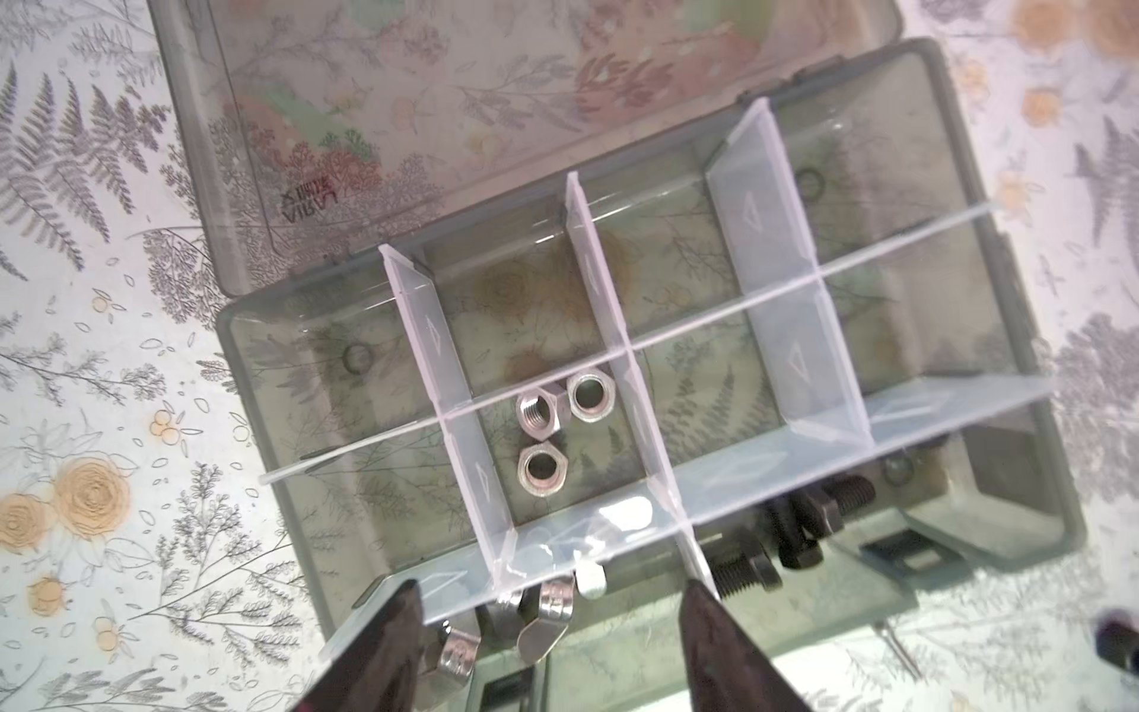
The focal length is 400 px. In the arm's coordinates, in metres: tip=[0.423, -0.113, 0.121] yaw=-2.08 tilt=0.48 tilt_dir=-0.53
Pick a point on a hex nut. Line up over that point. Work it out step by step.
Hex nut: pixel (591, 387)
Spot straight below the gripper: (555, 484)
Offset right in the image ~ 0.017 m
Offset up in the image ~ 0.043 m
Image right, in the arm's axes = (cos(yaw), sin(yaw)) = (cos(-2.08), sin(-2.08)) = (-0.487, -0.873)
Image up, in the arm's axes = (-sin(yaw), cos(yaw)) = (0.873, -0.487)
Move = offset right * image right + offset up * image up = 0.017 * (-0.487, -0.873) + 0.043 * (0.873, -0.487) = (0.029, -0.036) m
Target = tip + move = (0.423, -0.113) + (0.029, -0.036) = (0.452, -0.149) m
Distance to move = sqrt(0.029**2 + (-0.036)**2) = 0.046 m
Lined up before moving (within 0.02 m)? 0.046 >= 0.02, so no
